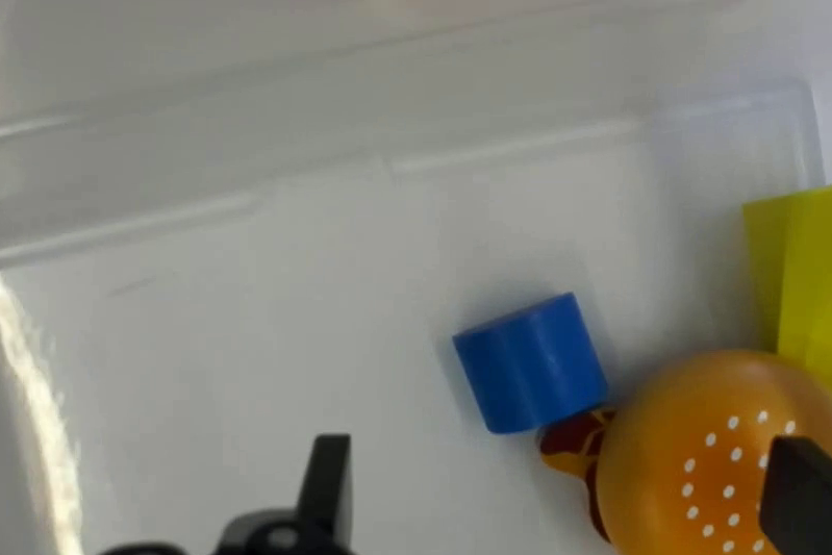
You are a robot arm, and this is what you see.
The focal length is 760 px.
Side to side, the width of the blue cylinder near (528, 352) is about 1.3 inches.
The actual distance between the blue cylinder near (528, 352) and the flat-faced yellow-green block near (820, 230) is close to 3.0 inches.
